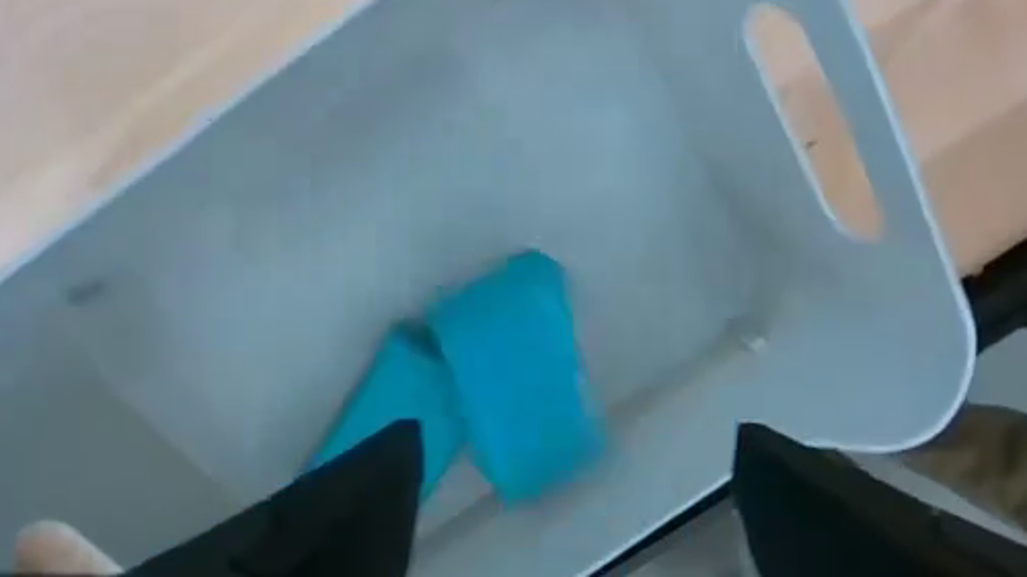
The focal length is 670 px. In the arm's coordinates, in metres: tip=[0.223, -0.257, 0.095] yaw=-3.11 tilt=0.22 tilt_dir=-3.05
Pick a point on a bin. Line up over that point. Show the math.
Bin: at (263, 247)
Spot straight below the gripper: (479, 299)
Error right in the picture ≈ -0.060 m
Error up in the picture ≈ 0.016 m
Picture right, in the arm's axes = (cos(yaw), sin(yaw)) = (cos(-3.11), sin(-3.11)) = (-1.000, -0.032)
Picture up, in the arm's axes = (-sin(yaw), cos(yaw)) = (0.032, -1.000)
Move = error right × picture right + error up × picture up = -0.060 × (-1.000, -0.032) + 0.016 × (0.032, -1.000) = (0.061, -0.014) m
Goal = tip + move = (0.223, -0.257) + (0.061, -0.014) = (0.284, -0.271) m
Distance to move = √(0.061² + (-0.014)²) = 0.063 m
Lined up before moving (within 0.02 m)? 0.063 ≥ 0.02, so no
